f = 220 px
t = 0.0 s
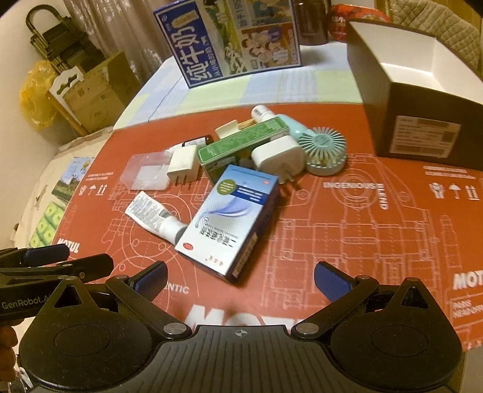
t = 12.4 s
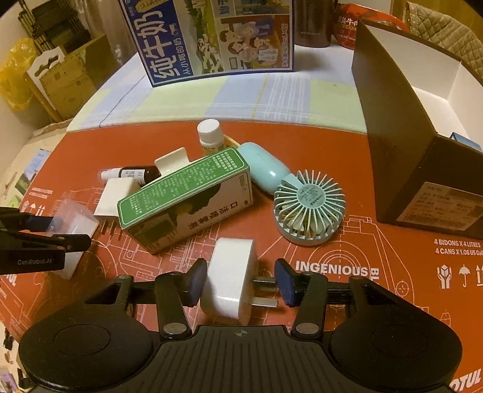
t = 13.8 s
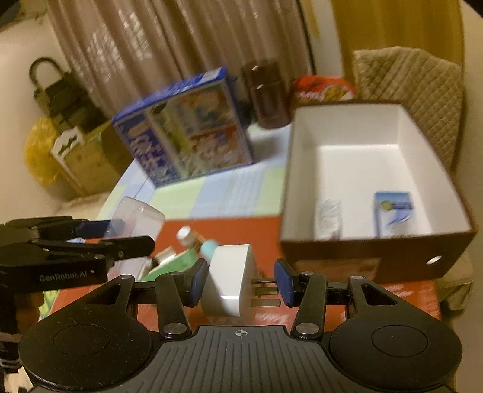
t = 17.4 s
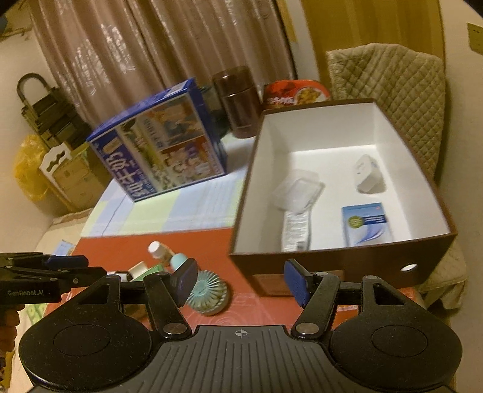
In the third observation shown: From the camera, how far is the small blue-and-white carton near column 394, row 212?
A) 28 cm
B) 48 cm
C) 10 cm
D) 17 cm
A
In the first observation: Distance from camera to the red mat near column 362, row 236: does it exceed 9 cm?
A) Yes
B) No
A
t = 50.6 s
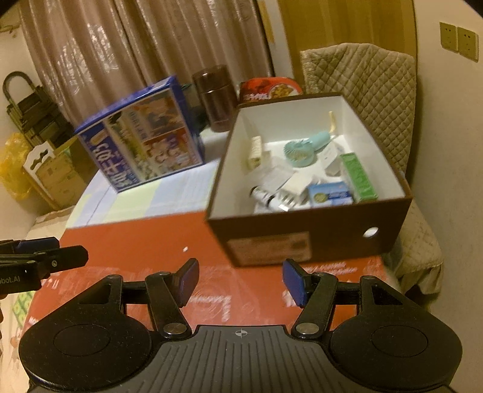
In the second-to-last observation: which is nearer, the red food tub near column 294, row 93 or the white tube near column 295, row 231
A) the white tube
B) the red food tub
A
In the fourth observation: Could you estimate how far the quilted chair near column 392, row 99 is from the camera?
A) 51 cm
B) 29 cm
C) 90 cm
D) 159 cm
A
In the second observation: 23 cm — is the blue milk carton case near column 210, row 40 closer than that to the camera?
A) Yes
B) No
B
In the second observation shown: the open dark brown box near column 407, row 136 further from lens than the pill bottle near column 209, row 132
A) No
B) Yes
A
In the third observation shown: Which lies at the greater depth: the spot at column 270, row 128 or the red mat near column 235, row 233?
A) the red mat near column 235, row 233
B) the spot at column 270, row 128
B
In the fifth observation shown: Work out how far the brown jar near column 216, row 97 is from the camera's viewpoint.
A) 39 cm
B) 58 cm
B
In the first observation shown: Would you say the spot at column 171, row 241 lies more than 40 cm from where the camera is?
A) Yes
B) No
B
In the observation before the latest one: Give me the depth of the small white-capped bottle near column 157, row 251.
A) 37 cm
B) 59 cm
A
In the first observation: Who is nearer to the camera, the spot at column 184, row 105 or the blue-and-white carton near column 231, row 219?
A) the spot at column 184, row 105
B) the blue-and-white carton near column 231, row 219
B
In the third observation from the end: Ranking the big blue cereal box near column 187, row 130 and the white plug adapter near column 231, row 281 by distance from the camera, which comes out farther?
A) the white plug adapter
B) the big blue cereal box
B
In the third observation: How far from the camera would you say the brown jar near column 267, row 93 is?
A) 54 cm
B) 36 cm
A
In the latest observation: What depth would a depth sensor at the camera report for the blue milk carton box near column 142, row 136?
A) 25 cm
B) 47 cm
B
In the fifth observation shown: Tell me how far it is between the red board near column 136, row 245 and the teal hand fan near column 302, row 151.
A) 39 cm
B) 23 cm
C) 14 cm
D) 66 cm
A
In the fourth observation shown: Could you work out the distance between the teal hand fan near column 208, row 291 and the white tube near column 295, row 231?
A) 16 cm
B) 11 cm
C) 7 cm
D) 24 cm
A
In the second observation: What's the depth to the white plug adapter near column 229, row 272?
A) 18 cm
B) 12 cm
B
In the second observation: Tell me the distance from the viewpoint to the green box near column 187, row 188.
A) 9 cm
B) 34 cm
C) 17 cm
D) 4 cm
C
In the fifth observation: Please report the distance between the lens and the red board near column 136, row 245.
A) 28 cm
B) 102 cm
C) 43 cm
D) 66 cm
C
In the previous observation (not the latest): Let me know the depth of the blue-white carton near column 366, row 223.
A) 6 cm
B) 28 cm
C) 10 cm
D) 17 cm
B
